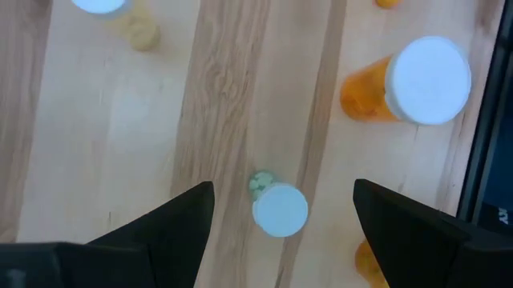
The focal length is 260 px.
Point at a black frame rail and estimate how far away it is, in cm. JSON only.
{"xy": [489, 120], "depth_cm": 20.9}
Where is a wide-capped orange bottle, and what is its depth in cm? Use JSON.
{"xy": [430, 80], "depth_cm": 12.5}
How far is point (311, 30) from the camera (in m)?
0.18
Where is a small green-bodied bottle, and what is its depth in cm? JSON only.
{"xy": [280, 210], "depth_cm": 12.0}
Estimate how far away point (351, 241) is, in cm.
20.0
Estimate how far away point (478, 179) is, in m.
0.21
